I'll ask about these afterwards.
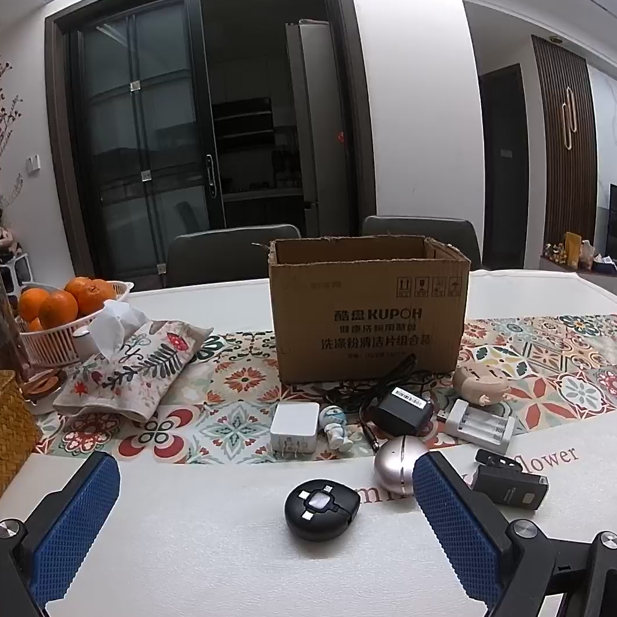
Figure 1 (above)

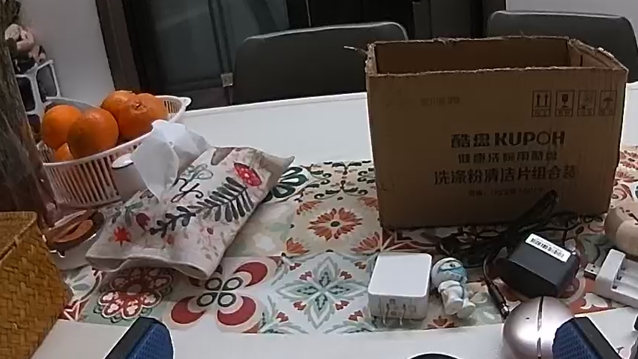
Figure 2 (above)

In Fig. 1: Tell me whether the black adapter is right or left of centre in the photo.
right
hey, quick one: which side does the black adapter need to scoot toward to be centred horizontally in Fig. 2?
left
